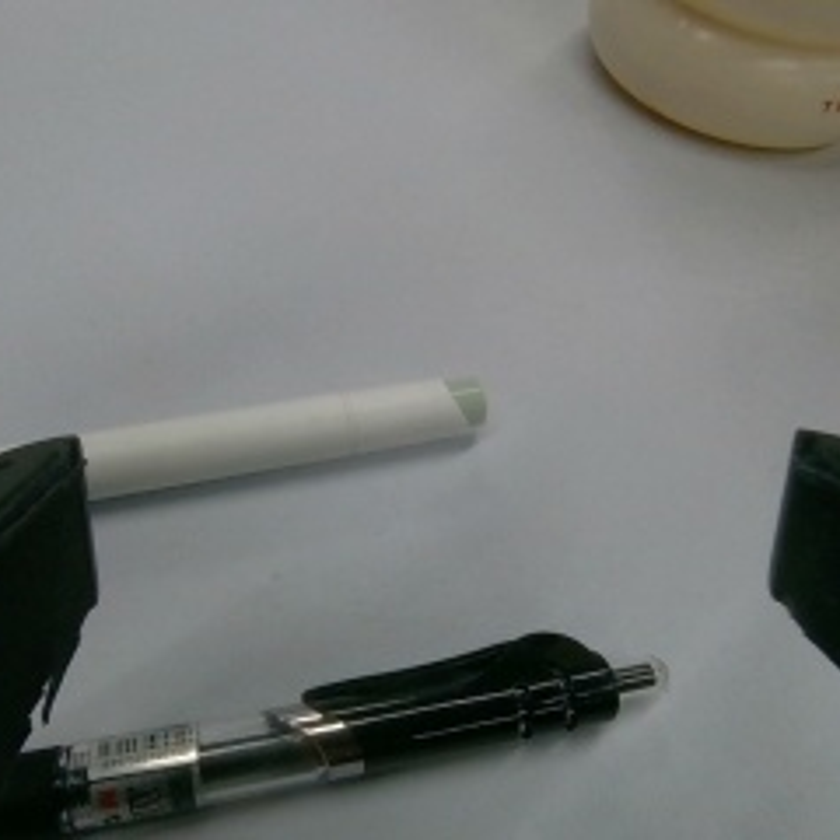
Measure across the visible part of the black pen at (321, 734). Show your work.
Real size ≈ 1.3 cm
Edge pixels: (312, 691), (332, 780)
Size in pixels = sqrt((332 - 312)^2 + (780 - 691)^2) = 91 px
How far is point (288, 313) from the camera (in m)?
0.179
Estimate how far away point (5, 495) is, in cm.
7.7
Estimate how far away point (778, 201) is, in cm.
22.3
